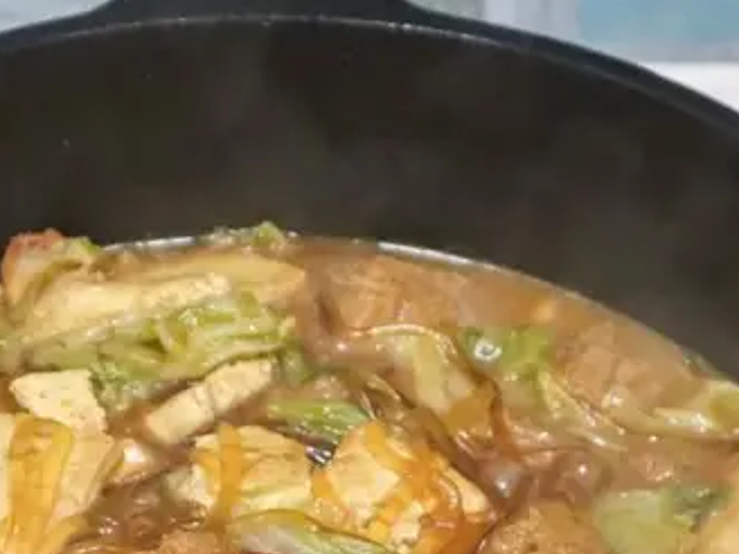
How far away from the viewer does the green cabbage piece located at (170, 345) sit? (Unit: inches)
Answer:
24.0 inches
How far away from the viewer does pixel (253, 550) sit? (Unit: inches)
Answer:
22.6 inches
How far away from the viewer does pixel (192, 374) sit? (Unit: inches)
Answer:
24.0 inches
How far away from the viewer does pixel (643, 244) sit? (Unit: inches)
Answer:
24.0 inches
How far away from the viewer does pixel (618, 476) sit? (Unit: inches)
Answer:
23.5 inches
